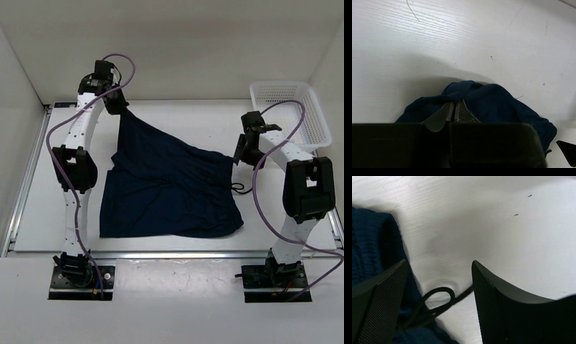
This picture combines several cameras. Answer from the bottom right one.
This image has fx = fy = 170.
Looking at this frame, how far are the fingertips from the dark drawstring seen at <442, 309>? No need to be exact.
10 cm.

